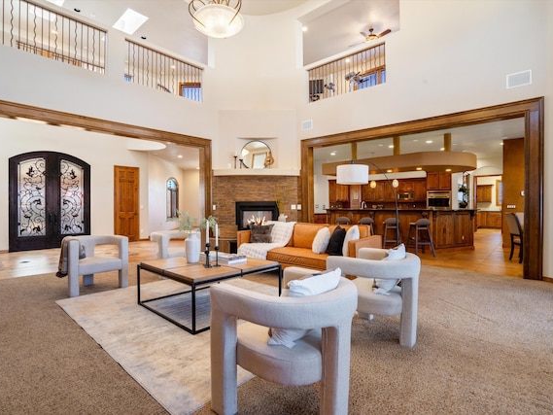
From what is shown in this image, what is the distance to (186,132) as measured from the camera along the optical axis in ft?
23.2

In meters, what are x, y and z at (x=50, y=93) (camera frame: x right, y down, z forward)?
(-3.95, -1.98, 5.02)

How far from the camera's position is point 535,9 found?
4.73 metres

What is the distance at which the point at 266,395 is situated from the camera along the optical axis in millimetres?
1897

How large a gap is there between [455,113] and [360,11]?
4.30 meters

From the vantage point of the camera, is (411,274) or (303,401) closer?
(303,401)

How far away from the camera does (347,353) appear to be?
1.55 meters

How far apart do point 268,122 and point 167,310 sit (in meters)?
5.54

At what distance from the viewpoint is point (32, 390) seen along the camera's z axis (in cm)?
190

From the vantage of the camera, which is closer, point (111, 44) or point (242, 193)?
point (111, 44)

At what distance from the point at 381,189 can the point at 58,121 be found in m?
12.1

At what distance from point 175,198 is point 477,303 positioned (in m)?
10.8

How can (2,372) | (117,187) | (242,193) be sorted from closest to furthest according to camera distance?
(2,372)
(242,193)
(117,187)

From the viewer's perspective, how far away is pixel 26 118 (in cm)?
484

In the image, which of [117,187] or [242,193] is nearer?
[242,193]

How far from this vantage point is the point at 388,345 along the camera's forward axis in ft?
8.47

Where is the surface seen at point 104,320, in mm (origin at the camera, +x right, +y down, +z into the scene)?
(-1817, 1188, 3062)

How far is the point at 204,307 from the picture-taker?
138 inches

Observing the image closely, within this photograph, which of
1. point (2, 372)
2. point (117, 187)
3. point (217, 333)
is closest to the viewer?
point (217, 333)

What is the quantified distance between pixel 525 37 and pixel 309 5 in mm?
4770

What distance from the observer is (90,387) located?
1.94 meters

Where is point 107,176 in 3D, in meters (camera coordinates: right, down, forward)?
(-5.16, -0.95, 8.84)

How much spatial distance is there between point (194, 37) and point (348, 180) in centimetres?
760
